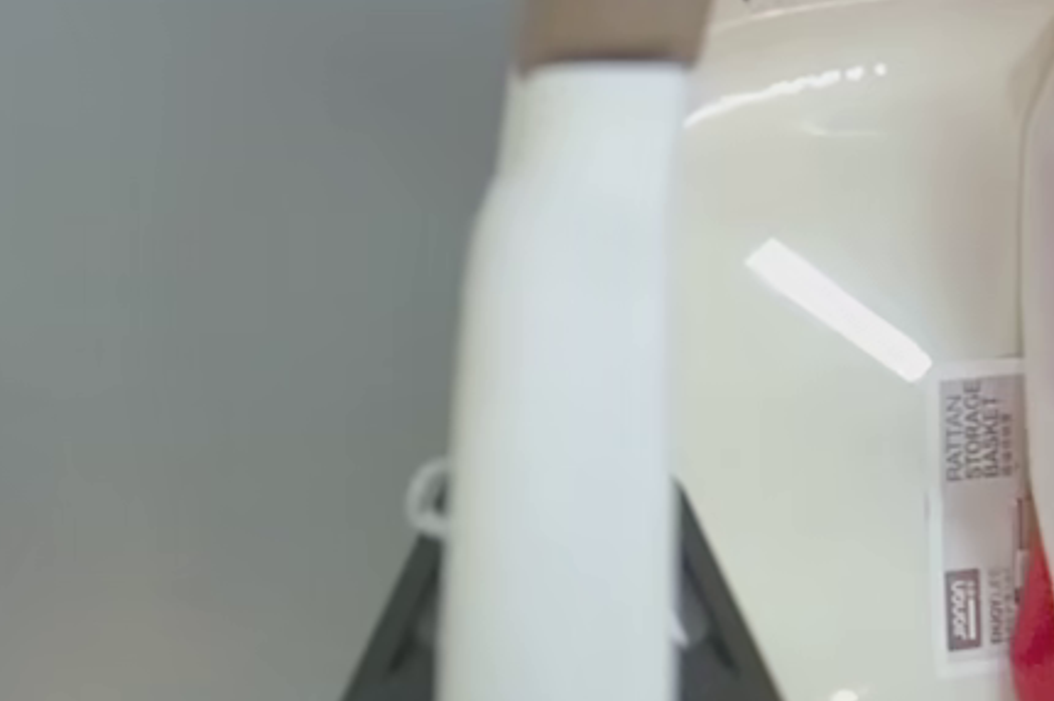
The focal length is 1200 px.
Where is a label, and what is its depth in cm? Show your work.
Position in the image: (976, 390)
Endpoints: (978, 363), (978, 672)
Span in pixels = 672 − 363 = 309 px
Actual span ≈ 5.2 cm
Distance from the camera = focal length × actual span ÷ span in pixels = 1200 × 5.2 ÷ 309 = 20.2 cm
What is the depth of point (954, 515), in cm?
19.7
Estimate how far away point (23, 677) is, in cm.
20.4
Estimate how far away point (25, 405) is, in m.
0.20
